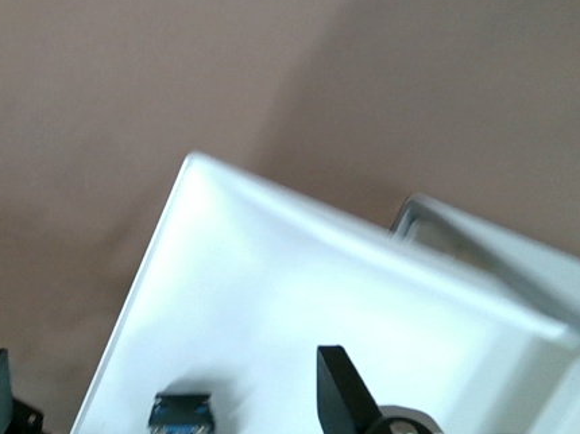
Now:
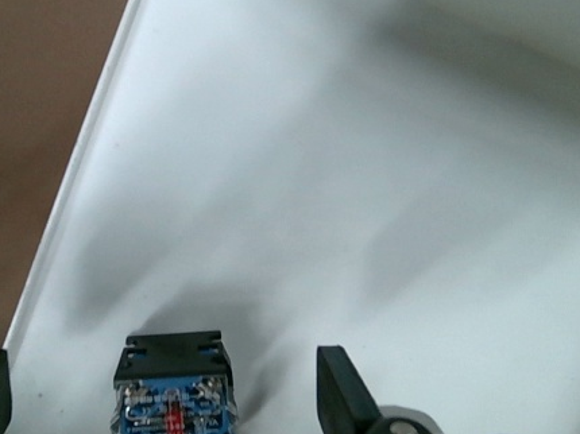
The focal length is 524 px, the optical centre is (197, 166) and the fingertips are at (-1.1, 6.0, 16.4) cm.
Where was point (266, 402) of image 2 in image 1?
out of view
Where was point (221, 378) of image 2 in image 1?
[208, 426]
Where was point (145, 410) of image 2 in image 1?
out of view
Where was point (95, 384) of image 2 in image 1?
[135, 425]
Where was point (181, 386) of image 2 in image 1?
[185, 430]
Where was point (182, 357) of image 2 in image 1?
[186, 412]
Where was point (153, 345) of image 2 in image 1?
[170, 402]
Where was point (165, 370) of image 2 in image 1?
[177, 420]
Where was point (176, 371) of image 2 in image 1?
[182, 421]
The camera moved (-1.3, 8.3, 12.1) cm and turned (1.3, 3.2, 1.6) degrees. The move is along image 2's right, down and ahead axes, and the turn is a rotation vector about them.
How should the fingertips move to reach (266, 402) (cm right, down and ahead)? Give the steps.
Match in image 1: out of view, so can't triangulate
Depth by eye ≈ 18.5 cm
Right of the camera = (x - centre x) * depth / focal length = (266 - 197) * 18.5 / 524 = 2.4 cm
Down from the camera = (y - centre y) * depth / focal length = (402 - 166) * 18.5 / 524 = 8.3 cm
From the fingertips = (right, down, depth) - fingertips = (2.4, 8.3, 18.5) - (-1.1, 6.0, 16.4) = (3.5, 2.3, 2.1) cm
Between the fingers? no
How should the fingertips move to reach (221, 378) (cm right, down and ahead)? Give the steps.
Match in image 1: (208, 426)
Lens distortion: small
Without the rotation = (208, 426) rotated by (-1.3, -3.2, -1.6) degrees = (186, 441)
Disparity in y = 441 - 378 = 63 px
Pixels from centre = 441 - 166 = 275 px
Depth = (focal length * move down - pixels from centre * move ahead) / disparity = (524 * 8.3 - 275 * 12.1) / 63 = (4349.2 - 3327.5) / 63 = 1021.7 / 63 = 16.2 cm
Right of the camera = (x - centre x) * depth / focal length = (221 - 197) * 16.2 / 524 = 0.7 cm
Down from the camera = (y - centre y) * depth / focal length = (378 - 166) * 16.2 / 524 = 6.6 cm
From the fingertips = (right, down, depth) - fingertips = (0.7, 6.6, 16.2) - (-1.1, 6.0, 16.4) = (1.8, 0.6, -0.2) cm
Between the fingers? yes
